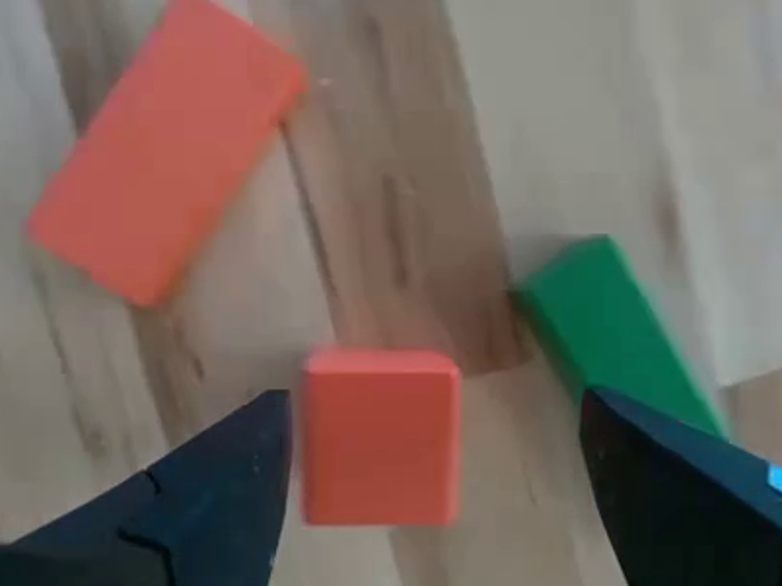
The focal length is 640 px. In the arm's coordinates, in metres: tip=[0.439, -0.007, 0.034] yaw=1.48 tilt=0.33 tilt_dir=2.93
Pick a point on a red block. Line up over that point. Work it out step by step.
Red block: at (378, 392)
Going straight down, the gripper lands at: (436, 396)
Error right in the picture ≈ -0.012 m
Error up in the picture ≈ 0.001 m
Picture right, in the arm's axes = (cos(yaw), sin(yaw)) = (cos(1.48), sin(1.48)) = (0.091, 0.996)
Picture up, in the arm's axes = (-sin(yaw), cos(yaw)) = (-0.996, 0.091)
Move = error right × picture right + error up × picture up = -0.012 × (0.091, 0.996) + 0.001 × (-0.996, 0.091) = (-0.002, -0.012) m
Target = tip + move = (0.439, -0.007) + (-0.002, -0.012) = (0.437, -0.019) m
Distance to move = √((-0.002)² + (-0.012)²) = 0.012 m
Already lined up (within 0.02 m)? 0.012 < 0.02, so yes
